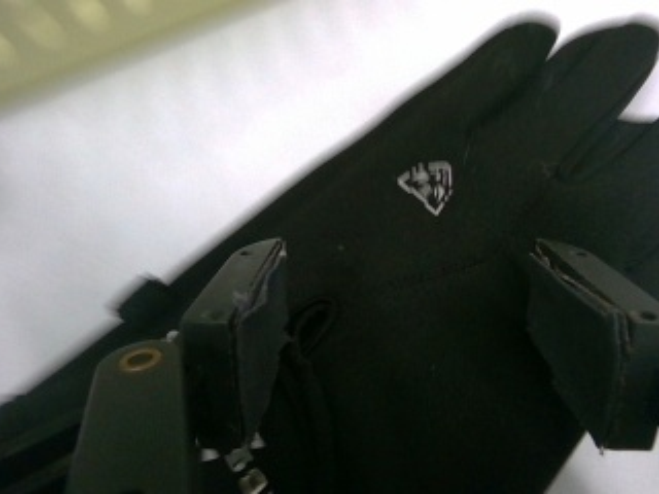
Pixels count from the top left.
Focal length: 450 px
Q: How far from the camera would you say the spot at pixel 108,60 is? A rough figure will do. Reply in plain English.
A: Close to 16 cm.
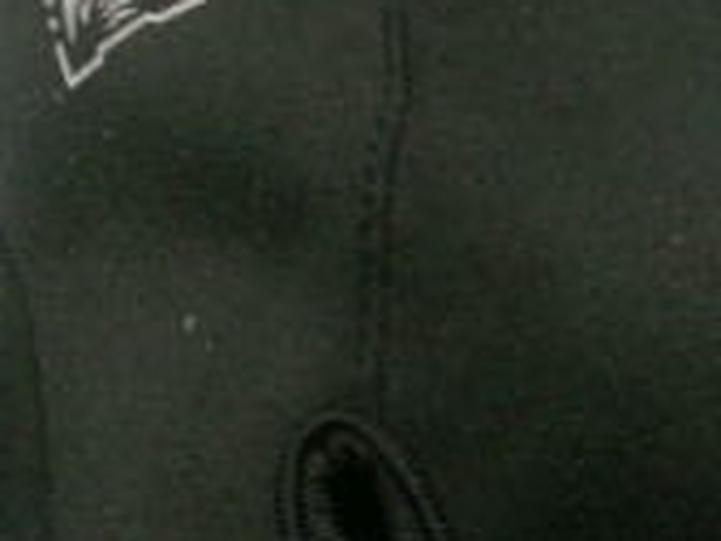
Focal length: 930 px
Q: How far from the camera would you say the spot at pixel 70,53 is? A rough figure will do. Reply in plain English.
A: Close to 10 cm.
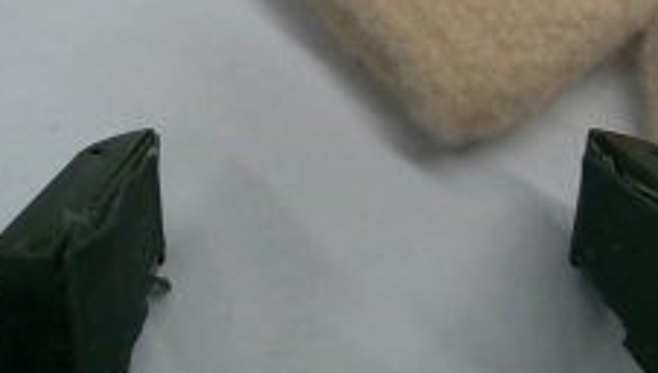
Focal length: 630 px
Q: How far from the camera would you say the spot at pixel 33,144 is? A rough figure will do. Reply in plain English.
A: Close to 11 cm.
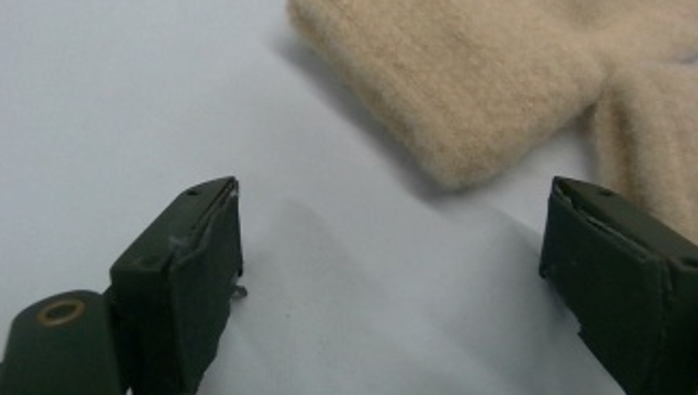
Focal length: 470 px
Q: How far from the camera would you say the spot at pixel 366,211 is? A rough figure will do. Reply in plain English.
A: Close to 11 cm.
